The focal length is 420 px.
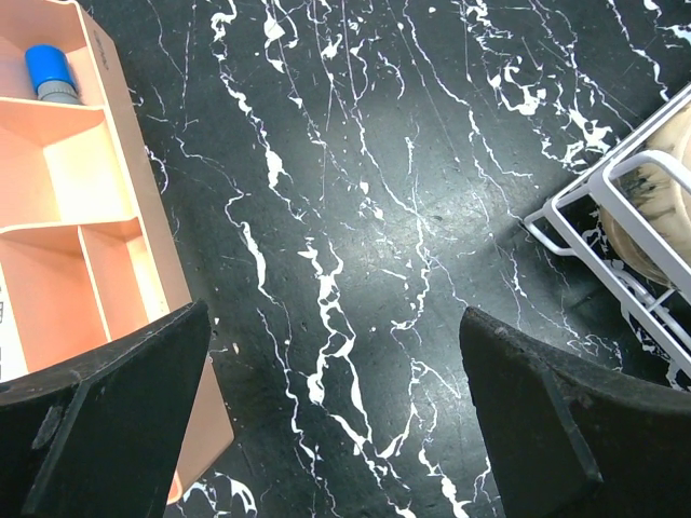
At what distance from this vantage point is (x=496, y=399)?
0.114 meters

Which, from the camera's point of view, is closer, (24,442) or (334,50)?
(24,442)

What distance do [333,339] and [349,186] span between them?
11.0 cm

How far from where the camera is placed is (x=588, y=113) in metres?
0.301

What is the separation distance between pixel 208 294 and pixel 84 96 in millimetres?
180

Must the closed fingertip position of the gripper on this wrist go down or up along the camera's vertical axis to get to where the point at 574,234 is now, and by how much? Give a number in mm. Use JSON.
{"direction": "up", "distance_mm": 34}

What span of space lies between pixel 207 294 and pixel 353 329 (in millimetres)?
108

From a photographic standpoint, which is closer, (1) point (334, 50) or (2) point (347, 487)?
(2) point (347, 487)

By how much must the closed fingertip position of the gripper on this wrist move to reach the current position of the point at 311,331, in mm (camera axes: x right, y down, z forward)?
(-17, 30, 149)

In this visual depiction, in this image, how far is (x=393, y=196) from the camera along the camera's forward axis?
0.304m

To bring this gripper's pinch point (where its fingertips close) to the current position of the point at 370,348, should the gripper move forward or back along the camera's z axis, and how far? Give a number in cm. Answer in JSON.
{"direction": "forward", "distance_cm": 14.5}

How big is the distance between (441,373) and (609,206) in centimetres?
15.0

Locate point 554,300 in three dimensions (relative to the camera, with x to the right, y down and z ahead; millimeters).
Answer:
(149, 27, 290)

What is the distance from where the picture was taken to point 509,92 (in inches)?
12.07

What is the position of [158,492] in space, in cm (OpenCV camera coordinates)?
(-4.7, 6.0, 10.9)

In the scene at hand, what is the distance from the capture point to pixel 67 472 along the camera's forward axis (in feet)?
0.238

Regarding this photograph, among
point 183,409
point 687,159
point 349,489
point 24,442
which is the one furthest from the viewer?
point 349,489

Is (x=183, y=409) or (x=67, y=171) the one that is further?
(x=67, y=171)

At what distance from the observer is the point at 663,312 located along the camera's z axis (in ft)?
0.836

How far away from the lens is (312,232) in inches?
12.01

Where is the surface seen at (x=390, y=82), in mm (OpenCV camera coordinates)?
(39, -133, 313)

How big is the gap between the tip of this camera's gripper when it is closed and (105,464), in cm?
8.2

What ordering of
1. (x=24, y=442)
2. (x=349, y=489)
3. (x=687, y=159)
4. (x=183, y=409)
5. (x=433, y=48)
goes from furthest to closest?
1. (x=433, y=48)
2. (x=349, y=489)
3. (x=687, y=159)
4. (x=183, y=409)
5. (x=24, y=442)

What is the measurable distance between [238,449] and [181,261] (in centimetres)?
13.9

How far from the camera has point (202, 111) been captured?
1.050ft

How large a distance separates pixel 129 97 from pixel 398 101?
20.6 cm

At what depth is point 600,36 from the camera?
1.006 feet
